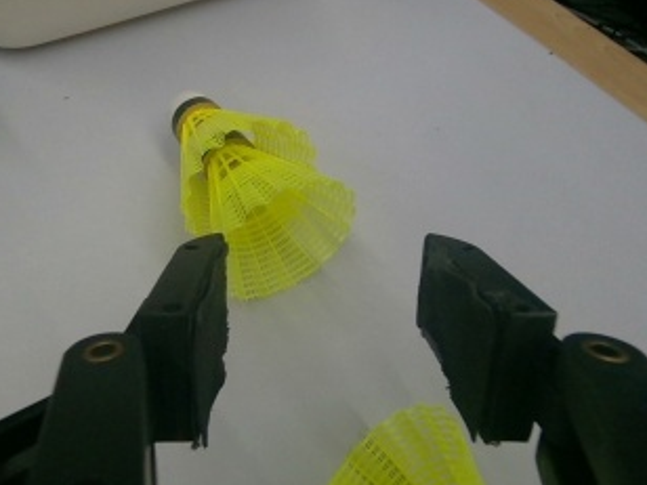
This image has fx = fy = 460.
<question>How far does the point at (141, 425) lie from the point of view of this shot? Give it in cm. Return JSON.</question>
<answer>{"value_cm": 5.2}</answer>
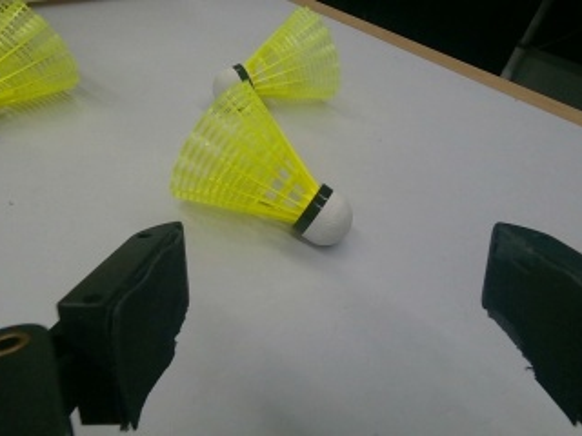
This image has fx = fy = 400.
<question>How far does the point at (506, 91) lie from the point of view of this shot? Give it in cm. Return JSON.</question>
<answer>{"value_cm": 41.1}</answer>
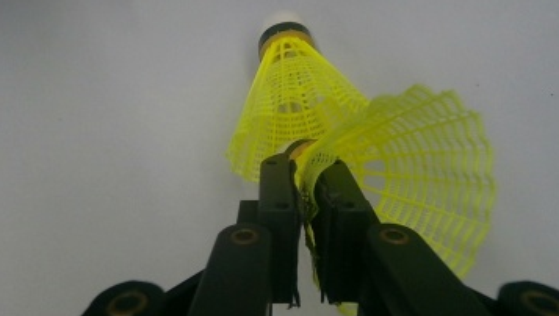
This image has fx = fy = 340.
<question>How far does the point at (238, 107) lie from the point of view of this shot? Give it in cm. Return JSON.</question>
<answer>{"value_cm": 17.5}</answer>
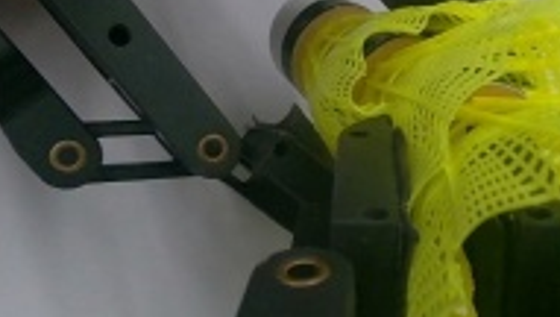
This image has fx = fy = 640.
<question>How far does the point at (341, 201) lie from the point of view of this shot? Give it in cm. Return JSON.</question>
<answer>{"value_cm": 8.0}</answer>
